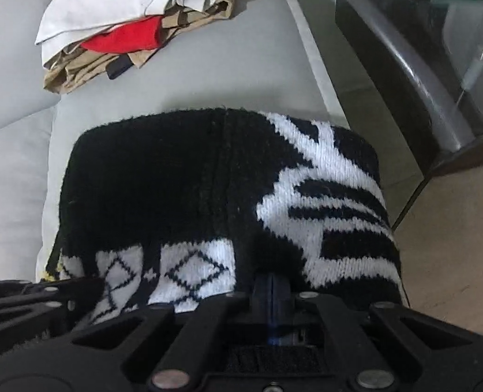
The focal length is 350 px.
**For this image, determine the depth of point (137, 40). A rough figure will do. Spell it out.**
Two hundred ninety-seven millimetres

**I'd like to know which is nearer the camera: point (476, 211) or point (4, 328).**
Point (4, 328)

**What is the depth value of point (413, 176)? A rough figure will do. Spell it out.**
Six hundred seventy-four millimetres

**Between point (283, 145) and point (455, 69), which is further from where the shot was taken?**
Point (455, 69)

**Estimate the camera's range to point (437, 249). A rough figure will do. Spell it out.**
Six hundred five millimetres

